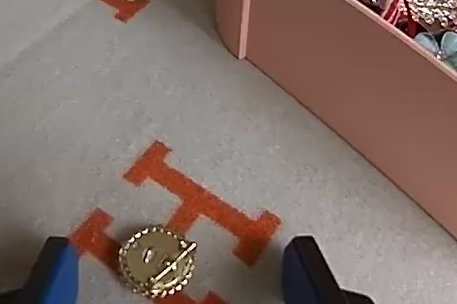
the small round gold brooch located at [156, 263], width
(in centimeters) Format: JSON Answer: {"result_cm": 2.0}
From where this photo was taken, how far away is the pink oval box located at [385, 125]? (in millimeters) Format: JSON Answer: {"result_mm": 133}
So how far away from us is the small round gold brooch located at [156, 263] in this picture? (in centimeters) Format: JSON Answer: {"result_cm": 12.4}
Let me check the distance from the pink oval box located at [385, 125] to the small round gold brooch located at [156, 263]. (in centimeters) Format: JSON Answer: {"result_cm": 7.2}
